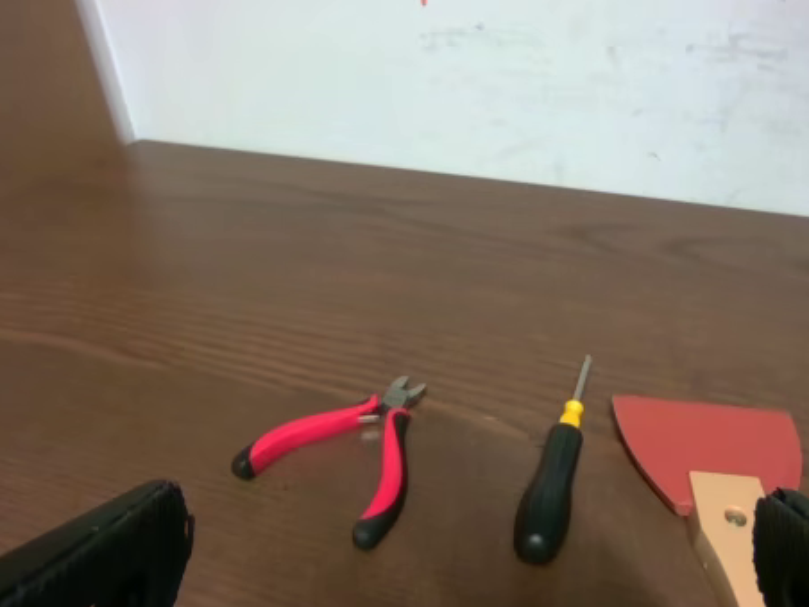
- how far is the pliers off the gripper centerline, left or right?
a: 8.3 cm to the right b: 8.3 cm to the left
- b
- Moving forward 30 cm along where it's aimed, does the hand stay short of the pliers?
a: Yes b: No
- b
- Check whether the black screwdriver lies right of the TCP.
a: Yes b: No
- a
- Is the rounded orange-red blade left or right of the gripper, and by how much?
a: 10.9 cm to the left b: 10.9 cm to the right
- b
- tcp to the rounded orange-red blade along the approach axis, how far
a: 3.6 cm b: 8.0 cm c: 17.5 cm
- c
